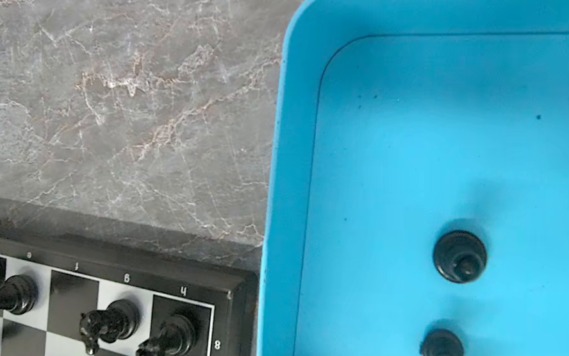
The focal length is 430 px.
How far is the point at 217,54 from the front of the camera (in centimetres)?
21.3

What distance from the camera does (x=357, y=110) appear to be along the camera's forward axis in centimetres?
19.0

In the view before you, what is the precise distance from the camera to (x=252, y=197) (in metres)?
0.21

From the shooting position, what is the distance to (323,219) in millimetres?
192

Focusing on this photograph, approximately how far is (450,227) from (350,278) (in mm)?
46

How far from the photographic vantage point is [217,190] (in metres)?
0.21

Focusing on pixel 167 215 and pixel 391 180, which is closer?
pixel 391 180

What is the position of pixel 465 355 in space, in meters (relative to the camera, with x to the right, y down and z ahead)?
(0.073, 0.068, 0.174)

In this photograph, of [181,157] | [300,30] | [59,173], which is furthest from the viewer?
[59,173]

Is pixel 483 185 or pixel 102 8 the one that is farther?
pixel 102 8

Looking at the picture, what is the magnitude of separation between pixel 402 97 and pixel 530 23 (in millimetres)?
50

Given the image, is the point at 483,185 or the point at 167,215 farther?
the point at 167,215

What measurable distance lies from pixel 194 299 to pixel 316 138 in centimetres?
8.8

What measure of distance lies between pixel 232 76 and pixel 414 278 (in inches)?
4.72

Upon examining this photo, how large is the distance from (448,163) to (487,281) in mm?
47

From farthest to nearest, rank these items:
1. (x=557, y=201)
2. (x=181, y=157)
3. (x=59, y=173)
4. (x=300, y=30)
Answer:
(x=59, y=173) → (x=181, y=157) → (x=557, y=201) → (x=300, y=30)

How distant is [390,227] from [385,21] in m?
0.08

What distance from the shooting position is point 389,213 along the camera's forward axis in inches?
7.25

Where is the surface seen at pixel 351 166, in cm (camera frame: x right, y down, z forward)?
(2.9, -0.4, 18.9)

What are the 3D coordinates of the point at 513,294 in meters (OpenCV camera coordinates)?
(0.089, 0.043, 0.170)

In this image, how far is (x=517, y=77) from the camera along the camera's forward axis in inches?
6.76

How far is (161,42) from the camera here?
0.729 ft

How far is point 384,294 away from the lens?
184 mm
